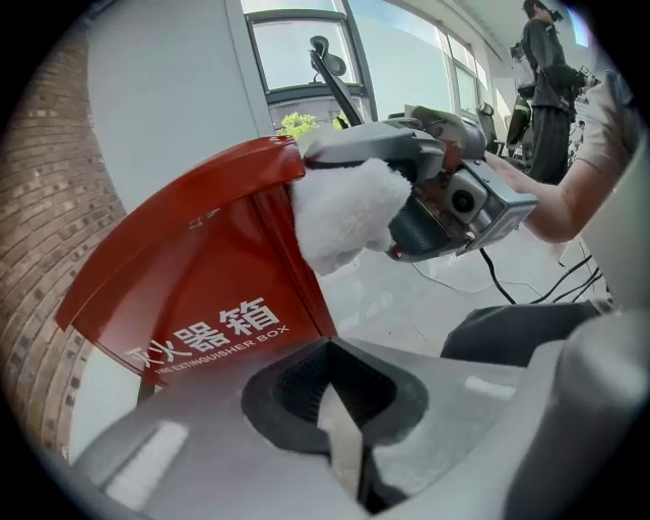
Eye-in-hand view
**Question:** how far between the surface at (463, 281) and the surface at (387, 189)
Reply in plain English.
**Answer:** It comes to 73.2 centimeters.

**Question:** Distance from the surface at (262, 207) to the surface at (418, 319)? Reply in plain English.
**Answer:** About 57.5 centimeters apart.

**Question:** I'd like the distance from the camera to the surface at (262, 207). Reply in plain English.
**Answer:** Close to 9.2 centimeters.

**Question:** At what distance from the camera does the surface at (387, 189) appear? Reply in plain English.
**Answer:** Estimated at 7.4 centimeters.

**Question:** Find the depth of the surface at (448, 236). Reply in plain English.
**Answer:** About 11.2 centimeters.

